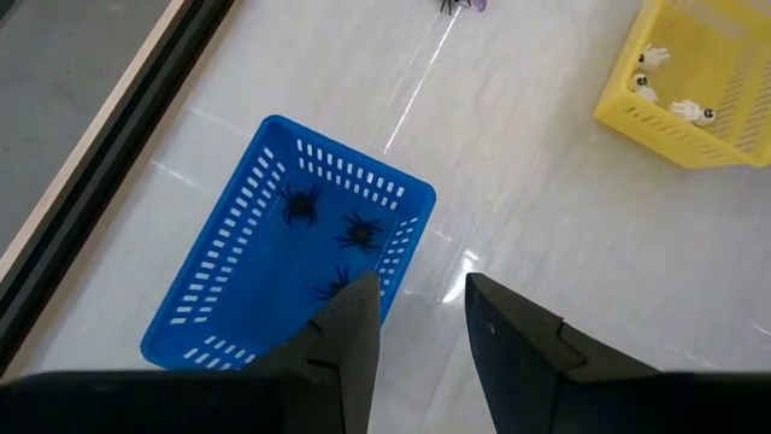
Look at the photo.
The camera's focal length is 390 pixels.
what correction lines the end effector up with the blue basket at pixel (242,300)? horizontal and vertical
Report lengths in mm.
Left: 110 millimeters, down: 86 millimeters.
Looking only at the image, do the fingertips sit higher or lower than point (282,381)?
Higher.
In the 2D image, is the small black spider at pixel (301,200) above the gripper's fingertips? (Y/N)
Y.
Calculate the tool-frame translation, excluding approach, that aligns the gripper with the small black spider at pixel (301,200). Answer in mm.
Left: 73 millimeters, down: 26 millimeters.
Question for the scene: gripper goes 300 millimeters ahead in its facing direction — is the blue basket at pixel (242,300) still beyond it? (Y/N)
N.
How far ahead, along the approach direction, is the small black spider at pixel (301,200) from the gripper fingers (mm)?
170 millimeters.
